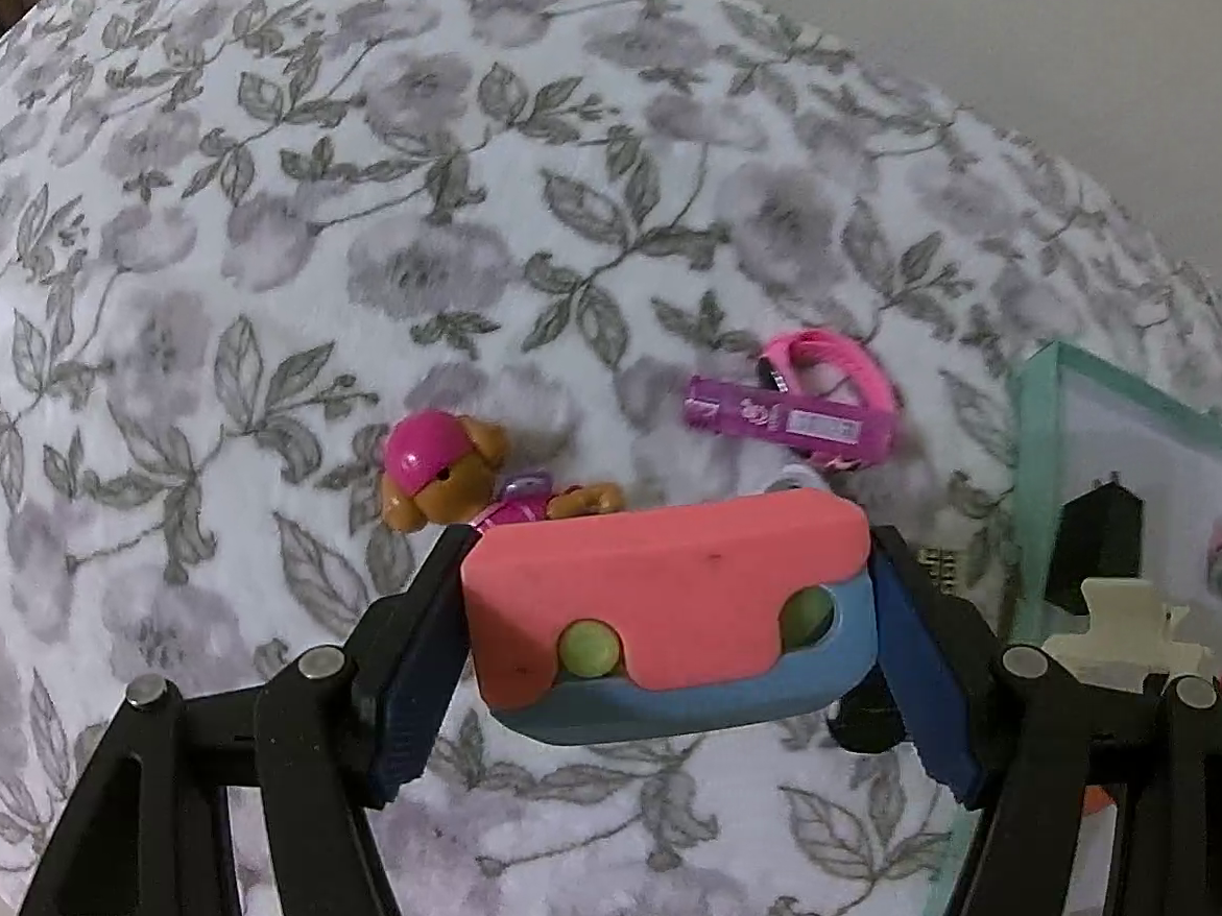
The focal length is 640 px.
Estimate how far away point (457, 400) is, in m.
0.241
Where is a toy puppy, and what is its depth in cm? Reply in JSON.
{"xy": [446, 460], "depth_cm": 19.6}
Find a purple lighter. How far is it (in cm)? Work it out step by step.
Pixel: (729, 408)
Opposite edges: (683, 400), (893, 444)
Apparent size = √((893 − 683)² + (444 − 400)²) = 215 px
Actual size ≈ 8.2 cm
Depth = focal length × actual size ÷ apparent size = 640 × 8.2 ÷ 215 = 24.4 cm
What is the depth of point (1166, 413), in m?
0.287
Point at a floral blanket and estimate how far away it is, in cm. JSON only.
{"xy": [294, 177], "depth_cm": 27.0}
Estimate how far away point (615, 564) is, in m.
0.100
